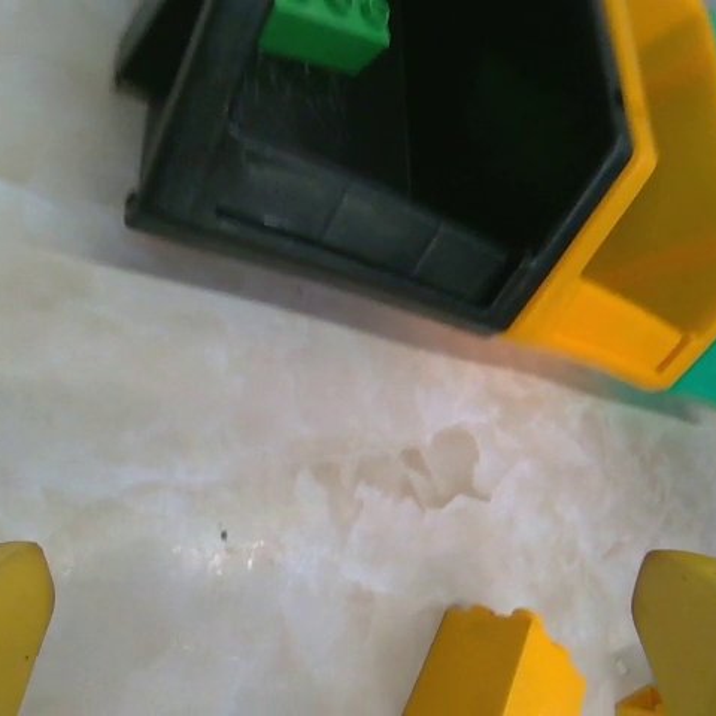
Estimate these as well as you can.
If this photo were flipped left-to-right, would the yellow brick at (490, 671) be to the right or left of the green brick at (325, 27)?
left
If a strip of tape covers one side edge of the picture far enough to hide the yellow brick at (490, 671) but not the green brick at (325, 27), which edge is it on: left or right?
right
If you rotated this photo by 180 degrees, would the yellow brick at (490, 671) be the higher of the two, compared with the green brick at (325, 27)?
yes
